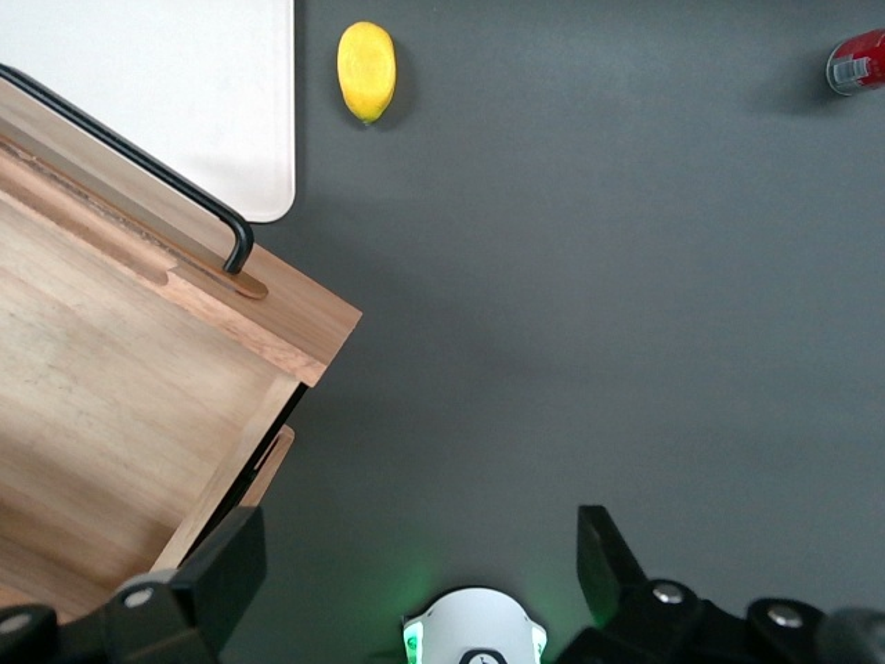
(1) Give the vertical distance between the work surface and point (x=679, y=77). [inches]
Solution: 0.0
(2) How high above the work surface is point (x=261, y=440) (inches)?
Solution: 10.9
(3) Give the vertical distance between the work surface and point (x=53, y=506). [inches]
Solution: 8.4
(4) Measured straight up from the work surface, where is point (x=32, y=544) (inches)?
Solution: 8.4
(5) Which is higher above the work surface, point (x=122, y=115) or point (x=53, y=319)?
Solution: point (x=53, y=319)
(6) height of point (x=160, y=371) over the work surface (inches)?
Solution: 8.4
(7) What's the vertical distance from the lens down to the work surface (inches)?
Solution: 22.8
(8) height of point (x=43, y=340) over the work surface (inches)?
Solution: 8.3
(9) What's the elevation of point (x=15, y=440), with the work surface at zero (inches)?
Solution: 8.4
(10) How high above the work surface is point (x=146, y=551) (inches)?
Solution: 8.4
